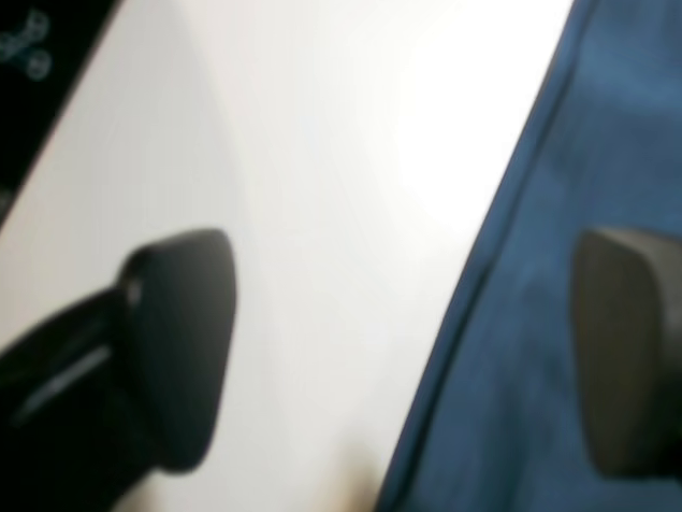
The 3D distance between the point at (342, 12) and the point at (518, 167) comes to 9.7 centimetres.
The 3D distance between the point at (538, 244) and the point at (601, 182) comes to 3.7 centimetres.
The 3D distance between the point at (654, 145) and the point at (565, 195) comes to 4.3 centimetres.
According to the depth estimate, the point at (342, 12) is 25.0 centimetres from the camera.
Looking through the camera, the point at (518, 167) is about 23.0 centimetres away.
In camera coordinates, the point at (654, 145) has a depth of 22.6 centimetres.
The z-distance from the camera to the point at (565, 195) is 22.5 centimetres.
